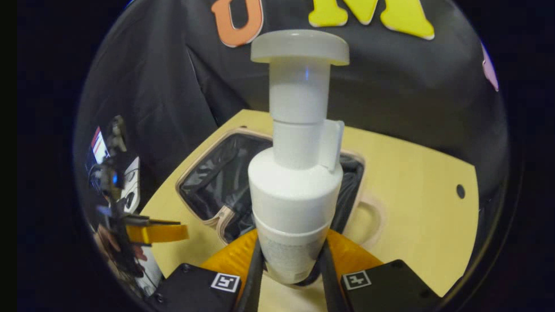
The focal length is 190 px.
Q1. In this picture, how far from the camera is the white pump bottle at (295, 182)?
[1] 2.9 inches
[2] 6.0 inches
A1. [1] 2.9 inches

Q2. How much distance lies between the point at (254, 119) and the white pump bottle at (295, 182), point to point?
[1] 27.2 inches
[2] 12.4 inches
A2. [1] 27.2 inches

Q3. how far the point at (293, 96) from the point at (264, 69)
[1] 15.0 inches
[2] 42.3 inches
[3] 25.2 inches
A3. [3] 25.2 inches

